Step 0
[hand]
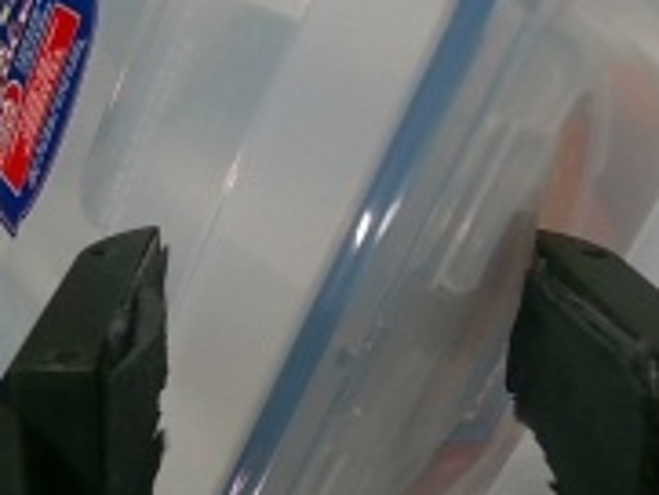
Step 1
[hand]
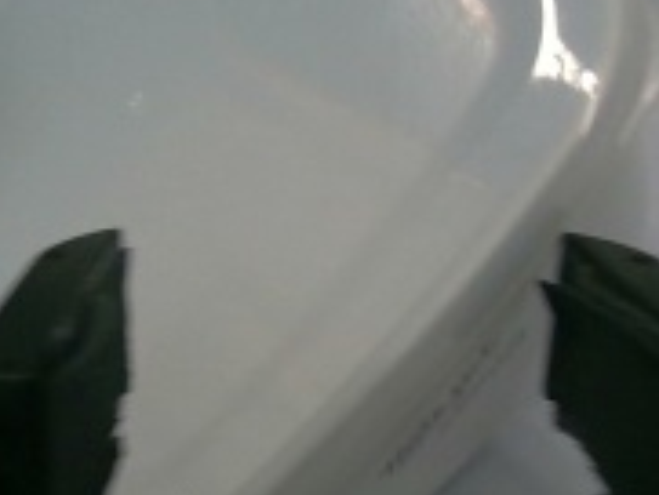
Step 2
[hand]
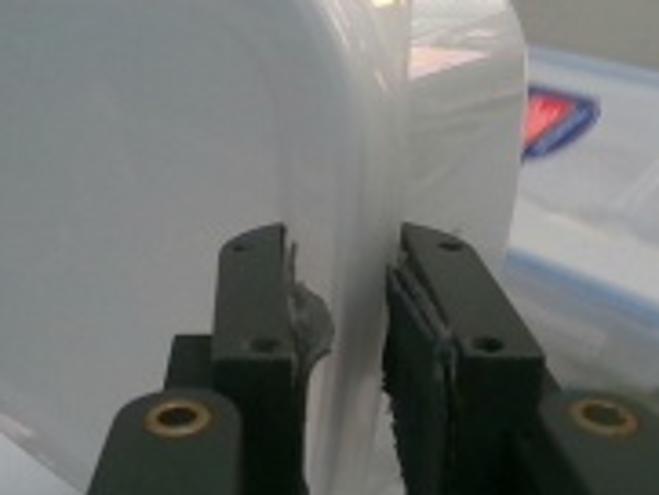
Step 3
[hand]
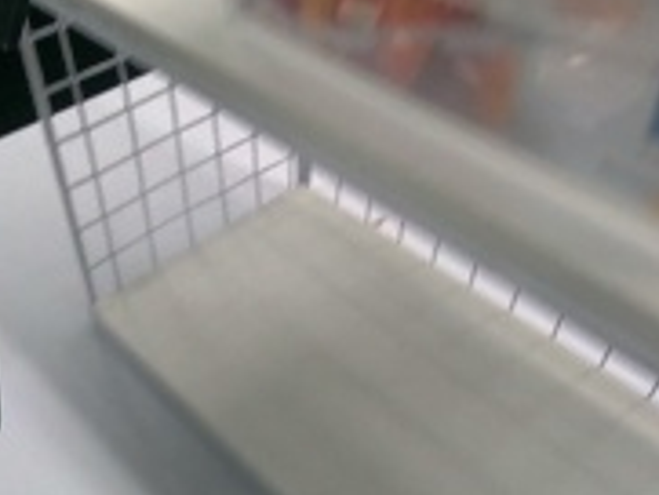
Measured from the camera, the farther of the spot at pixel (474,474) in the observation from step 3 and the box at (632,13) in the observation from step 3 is the spot at pixel (474,474) in the observation from step 3.
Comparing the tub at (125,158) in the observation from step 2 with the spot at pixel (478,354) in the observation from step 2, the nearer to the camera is the spot at pixel (478,354) in the observation from step 2.
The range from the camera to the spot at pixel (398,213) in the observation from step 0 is 8.3 centimeters.
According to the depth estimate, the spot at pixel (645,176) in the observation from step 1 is 16.5 centimeters from the camera.
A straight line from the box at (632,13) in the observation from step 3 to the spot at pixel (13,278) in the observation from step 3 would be 38.9 centimeters long.
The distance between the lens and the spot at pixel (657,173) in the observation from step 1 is 16.4 centimeters.
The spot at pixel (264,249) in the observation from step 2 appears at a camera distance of 10.0 centimeters.
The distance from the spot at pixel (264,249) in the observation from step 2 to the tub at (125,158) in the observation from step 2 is 5.5 centimeters.
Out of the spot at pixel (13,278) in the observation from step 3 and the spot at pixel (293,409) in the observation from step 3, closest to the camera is the spot at pixel (293,409) in the observation from step 3.
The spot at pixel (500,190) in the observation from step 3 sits 17.5 centimeters from the camera.
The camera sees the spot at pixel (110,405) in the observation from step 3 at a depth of 37.7 centimeters.
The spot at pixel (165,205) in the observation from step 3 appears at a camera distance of 48.7 centimeters.
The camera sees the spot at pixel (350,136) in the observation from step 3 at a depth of 19.3 centimeters.
